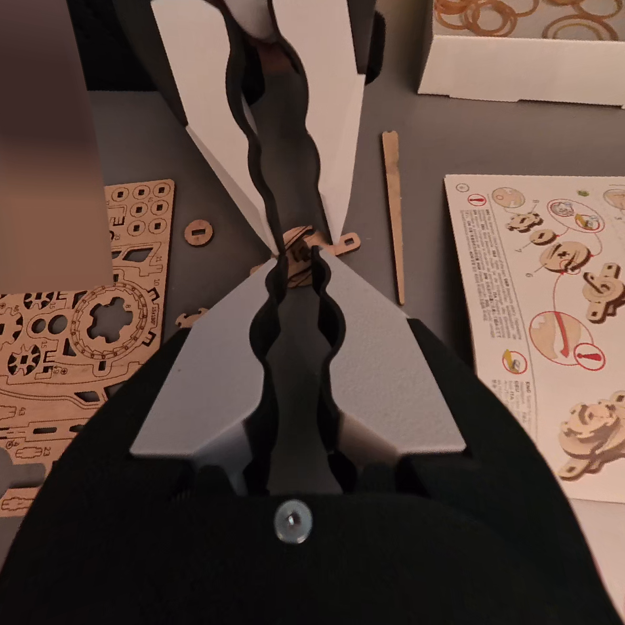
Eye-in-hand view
Question: Need the closer of the point at (203,429) and the point at (590,146) to the camera.
Answer: The point at (203,429)

Question: Which is nearer to the camera, would you say: the point at (405,297) or the point at (452,13)?
Answer: The point at (405,297)

Question: Figure out whether the point at (297,155) or the point at (612,463) is nearer the camera.
Answer: The point at (612,463)

